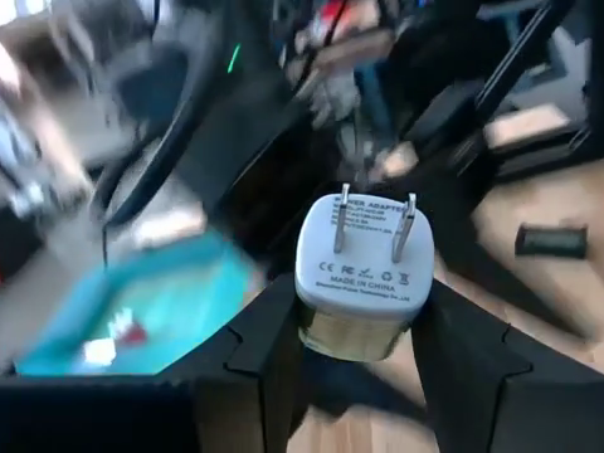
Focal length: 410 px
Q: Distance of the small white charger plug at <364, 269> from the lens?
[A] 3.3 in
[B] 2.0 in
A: A
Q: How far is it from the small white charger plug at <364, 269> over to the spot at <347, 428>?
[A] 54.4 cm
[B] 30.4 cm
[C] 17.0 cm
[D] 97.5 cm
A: B
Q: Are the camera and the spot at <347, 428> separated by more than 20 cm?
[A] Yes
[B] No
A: A
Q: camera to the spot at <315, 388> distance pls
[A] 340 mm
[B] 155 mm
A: B
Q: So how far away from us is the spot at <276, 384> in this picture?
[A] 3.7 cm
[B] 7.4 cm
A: B
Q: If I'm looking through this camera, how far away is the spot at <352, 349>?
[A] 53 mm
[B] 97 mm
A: B
